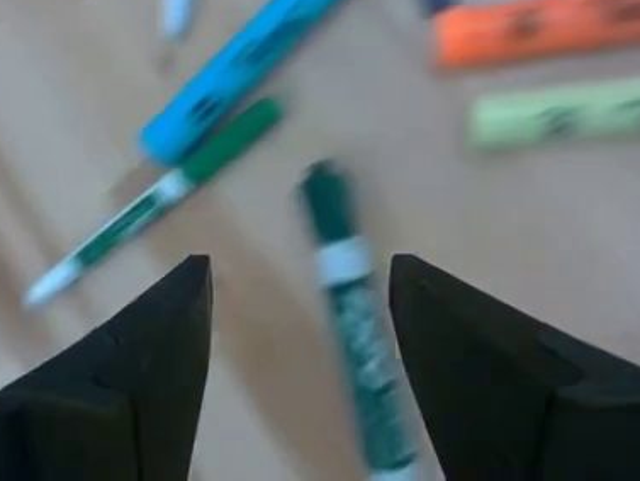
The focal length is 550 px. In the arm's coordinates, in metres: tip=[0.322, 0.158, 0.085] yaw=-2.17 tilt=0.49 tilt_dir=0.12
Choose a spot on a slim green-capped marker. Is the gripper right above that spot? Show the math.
Slim green-capped marker: at (158, 201)
Going straight down, the gripper lands at: (361, 233)
Offset right in the image ≈ -0.079 m
Offset up in the image ≈ 0.009 m
Image right, in the arm's axes = (cos(yaw), sin(yaw)) = (cos(-2.17), sin(-2.17)) = (-0.564, -0.826)
Image up, in the arm's axes = (-sin(yaw), cos(yaw)) = (0.826, -0.564)
Move = offset right · image right + offset up · image up = -0.079 · (-0.564, -0.826) + 0.009 · (0.826, -0.564) = (0.052, 0.060) m
Target = tip + move = (0.322, 0.158) + (0.052, 0.060) = (0.374, 0.218) m
Length of the move = √(0.052² + 0.060²) = 0.079 m
Lined up (within 0.02 m)? 0.079 ≥ 0.02, so no
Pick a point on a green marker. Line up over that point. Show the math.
Green marker: at (360, 327)
Going straight down, the gripper lands at: (361, 233)
Offset right in the image ≈ 0.001 m
Offset up in the image ≈ -0.032 m
Image right, in the arm's axes = (cos(yaw), sin(yaw)) = (cos(-2.17), sin(-2.17)) = (-0.564, -0.826)
Image up, in the arm's axes = (-sin(yaw), cos(yaw)) = (0.826, -0.564)
Move = offset right · image right + offset up · image up = 0.001 · (-0.564, -0.826) + (-0.032) · (0.826, -0.564) = (-0.027, 0.017) m
Target = tip + move = (0.322, 0.158) + (-0.027, 0.017) = (0.295, 0.175) m
Length of the move = √((-0.027)² + 0.017²) = 0.032 m
Lined up before the move (within 0.02 m)? 0.032 ≥ 0.02, so no
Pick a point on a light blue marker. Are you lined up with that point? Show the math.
Light blue marker: at (267, 31)
Going straight down, the gripper lands at: (361, 233)
Offset right in the image ≈ -0.032 m
Offset up in the image ≈ 0.070 m
Image right, in the arm's axes = (cos(yaw), sin(yaw)) = (cos(-2.17), sin(-2.17)) = (-0.564, -0.826)
Image up, in the arm's axes = (-sin(yaw), cos(yaw)) = (0.826, -0.564)
Move = offset right · image right + offset up · image up = -0.032 · (-0.564, -0.826) + 0.070 · (0.826, -0.564) = (0.076, -0.013) m
Target = tip + move = (0.322, 0.158) + (0.076, -0.013) = (0.398, 0.145) m
Length of the move = √(0.076² + (-0.013)²) = 0.077 m
Lined up (within 0.02 m)? 0.077 ≥ 0.02, so no
